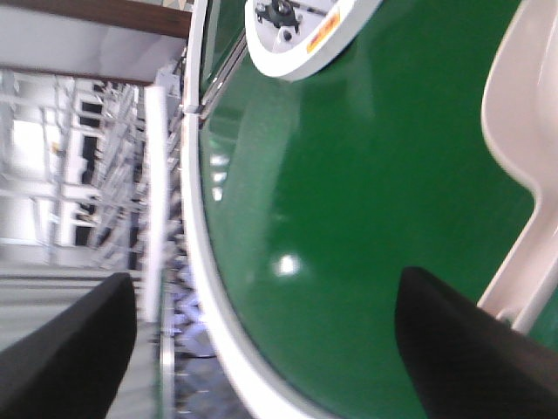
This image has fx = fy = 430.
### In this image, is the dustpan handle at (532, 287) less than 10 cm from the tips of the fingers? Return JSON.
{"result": false}

